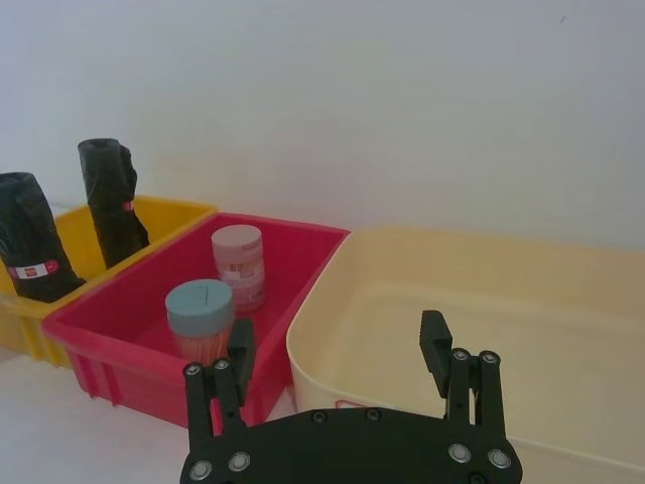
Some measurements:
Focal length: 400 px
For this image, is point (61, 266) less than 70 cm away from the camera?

yes

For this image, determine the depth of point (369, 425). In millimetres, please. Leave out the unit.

110

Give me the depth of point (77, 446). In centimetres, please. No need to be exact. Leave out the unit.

28

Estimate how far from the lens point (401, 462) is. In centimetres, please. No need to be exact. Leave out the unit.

10

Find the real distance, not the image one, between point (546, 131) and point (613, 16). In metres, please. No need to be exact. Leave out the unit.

0.11

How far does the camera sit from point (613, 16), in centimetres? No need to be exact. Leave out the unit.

36

